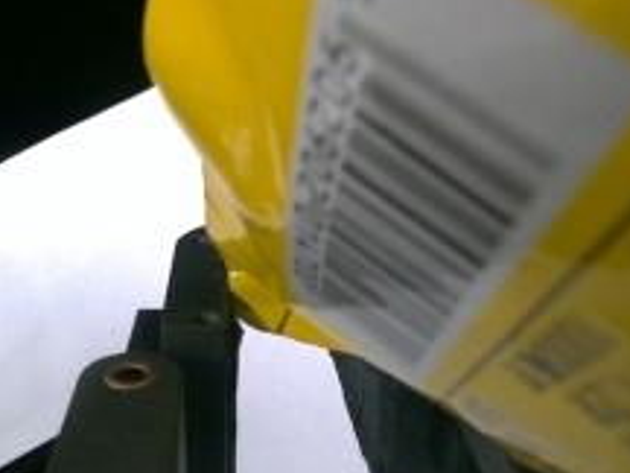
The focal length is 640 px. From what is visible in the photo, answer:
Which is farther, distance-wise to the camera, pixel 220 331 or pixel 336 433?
pixel 336 433

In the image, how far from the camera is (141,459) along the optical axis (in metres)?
0.060

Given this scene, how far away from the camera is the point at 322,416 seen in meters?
0.228

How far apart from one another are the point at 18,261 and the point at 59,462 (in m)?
0.295

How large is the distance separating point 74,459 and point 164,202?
277 millimetres

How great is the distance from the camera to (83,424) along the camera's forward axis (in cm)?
6.4

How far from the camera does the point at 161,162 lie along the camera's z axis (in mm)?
353

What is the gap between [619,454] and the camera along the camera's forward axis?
0.221 feet

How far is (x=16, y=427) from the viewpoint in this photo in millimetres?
249

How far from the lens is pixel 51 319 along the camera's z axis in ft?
0.943

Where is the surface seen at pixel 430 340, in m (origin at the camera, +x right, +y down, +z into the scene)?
(0.013, 0.012, 0.075)

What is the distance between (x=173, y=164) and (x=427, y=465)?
287 millimetres

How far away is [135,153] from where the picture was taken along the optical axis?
36.4 cm

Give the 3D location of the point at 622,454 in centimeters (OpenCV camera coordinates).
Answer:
(3.0, 2.2, 6.7)

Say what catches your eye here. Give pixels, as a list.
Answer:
- barcode label (436, 170)

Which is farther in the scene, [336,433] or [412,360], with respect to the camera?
[336,433]

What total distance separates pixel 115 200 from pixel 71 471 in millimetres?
296
